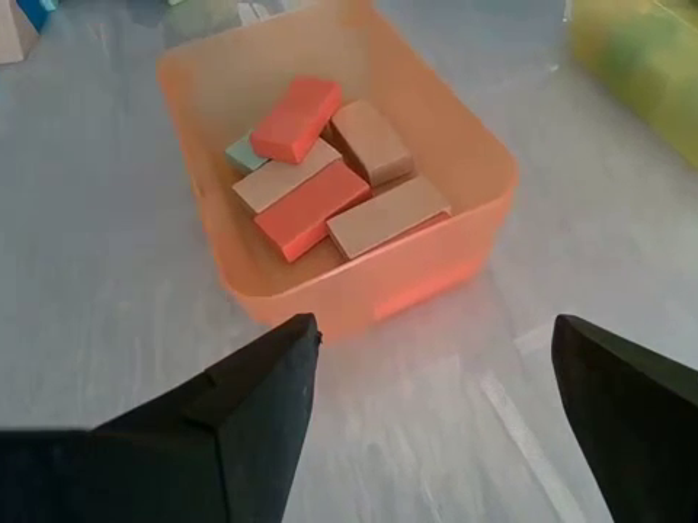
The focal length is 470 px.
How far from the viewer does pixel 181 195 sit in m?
0.30

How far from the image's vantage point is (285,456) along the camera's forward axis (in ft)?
0.28

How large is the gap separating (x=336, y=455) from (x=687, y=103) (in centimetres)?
25.9

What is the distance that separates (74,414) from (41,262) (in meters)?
0.11

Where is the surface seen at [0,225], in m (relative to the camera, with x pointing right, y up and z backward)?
(-0.217, 0.022, -0.313)

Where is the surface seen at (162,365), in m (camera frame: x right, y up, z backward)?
(-0.091, -0.051, -0.240)

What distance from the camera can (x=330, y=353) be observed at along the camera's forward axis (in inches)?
9.05

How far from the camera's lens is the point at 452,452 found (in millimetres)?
196

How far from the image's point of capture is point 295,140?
0.27 m

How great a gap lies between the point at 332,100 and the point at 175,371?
0.579ft

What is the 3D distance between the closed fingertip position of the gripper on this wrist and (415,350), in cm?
11.9

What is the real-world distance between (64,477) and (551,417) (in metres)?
0.20

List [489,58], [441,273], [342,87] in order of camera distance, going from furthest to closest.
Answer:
[489,58] → [342,87] → [441,273]

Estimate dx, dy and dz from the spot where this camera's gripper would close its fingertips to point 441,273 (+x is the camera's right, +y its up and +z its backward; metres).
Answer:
(0.023, 0.013, -0.107)

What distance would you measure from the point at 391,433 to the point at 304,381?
4.94 inches

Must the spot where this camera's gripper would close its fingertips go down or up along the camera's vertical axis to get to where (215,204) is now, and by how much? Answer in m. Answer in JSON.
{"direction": "up", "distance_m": 0.046}

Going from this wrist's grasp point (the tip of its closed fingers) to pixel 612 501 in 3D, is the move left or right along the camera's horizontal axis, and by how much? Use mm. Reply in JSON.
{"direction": "right", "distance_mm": 27}

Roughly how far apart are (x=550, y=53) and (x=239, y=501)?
0.36 meters

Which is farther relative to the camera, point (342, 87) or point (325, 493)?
point (342, 87)

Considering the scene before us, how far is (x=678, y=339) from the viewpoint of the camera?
20.5cm

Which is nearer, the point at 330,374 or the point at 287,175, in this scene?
the point at 330,374

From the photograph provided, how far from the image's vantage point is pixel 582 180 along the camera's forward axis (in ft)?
0.87

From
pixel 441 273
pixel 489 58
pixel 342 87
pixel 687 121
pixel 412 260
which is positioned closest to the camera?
pixel 412 260

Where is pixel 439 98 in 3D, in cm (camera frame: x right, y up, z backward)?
(4.5, 8.0, -22.9)

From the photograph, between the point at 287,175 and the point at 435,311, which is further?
the point at 287,175

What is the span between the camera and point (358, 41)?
0.29 meters

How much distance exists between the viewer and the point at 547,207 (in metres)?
0.26
